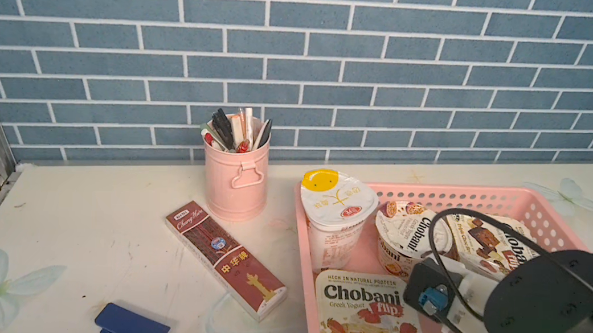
Query: Starting from the centre of the picture, which direction leads toward the blue clip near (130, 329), right or left?
Result: Left
Query: Which vertical line of a 3x3 composition grid lies farther from the blue clip: right or left?
Result: Right
